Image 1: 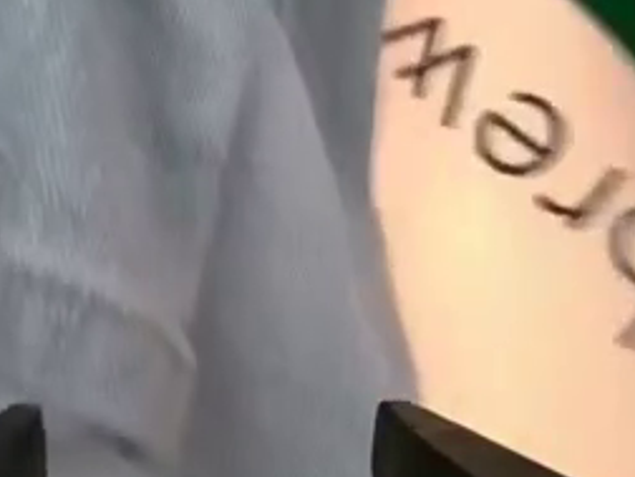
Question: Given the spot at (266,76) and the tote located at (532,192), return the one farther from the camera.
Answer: The tote located at (532,192)

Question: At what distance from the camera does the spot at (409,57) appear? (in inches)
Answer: 8.2 inches

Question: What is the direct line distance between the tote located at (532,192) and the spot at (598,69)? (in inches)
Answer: 1.6 inches

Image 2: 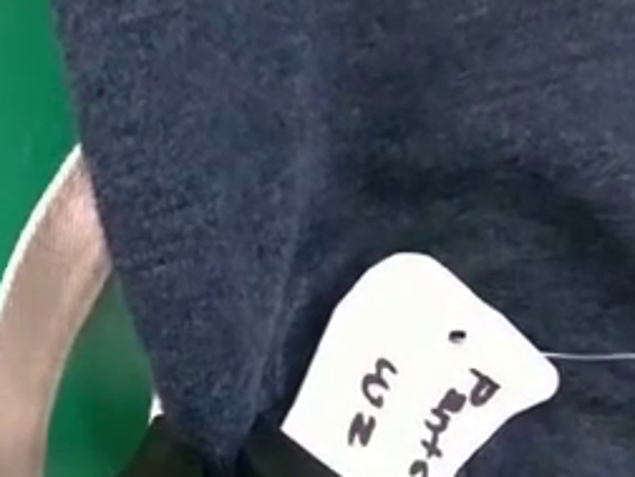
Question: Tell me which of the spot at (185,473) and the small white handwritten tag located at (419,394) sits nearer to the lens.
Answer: The spot at (185,473)

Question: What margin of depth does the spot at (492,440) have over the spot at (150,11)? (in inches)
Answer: 2.4 inches

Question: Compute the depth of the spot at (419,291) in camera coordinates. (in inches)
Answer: 5.8 inches

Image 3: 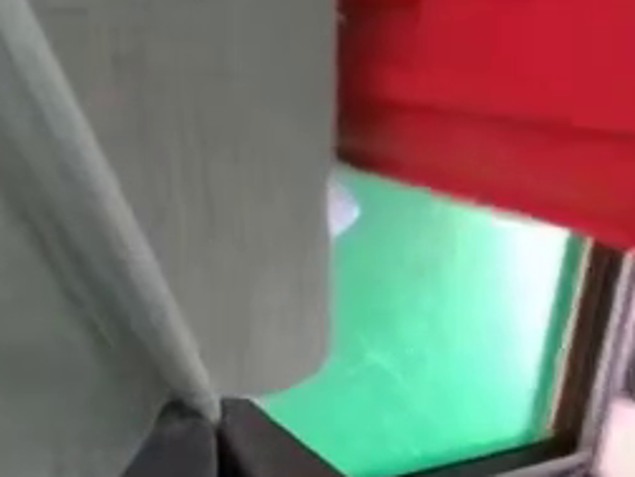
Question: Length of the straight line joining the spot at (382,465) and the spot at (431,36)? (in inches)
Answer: 8.8 inches

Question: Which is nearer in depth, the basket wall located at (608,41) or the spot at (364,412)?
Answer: The basket wall located at (608,41)

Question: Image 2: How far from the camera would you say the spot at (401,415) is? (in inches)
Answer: 5.6 inches

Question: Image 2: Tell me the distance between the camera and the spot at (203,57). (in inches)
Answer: 4.2 inches

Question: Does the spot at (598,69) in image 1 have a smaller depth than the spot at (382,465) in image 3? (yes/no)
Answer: Yes

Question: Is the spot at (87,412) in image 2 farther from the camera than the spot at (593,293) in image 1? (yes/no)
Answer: No

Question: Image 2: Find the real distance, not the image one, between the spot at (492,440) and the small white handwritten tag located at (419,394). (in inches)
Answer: 1.0 inches

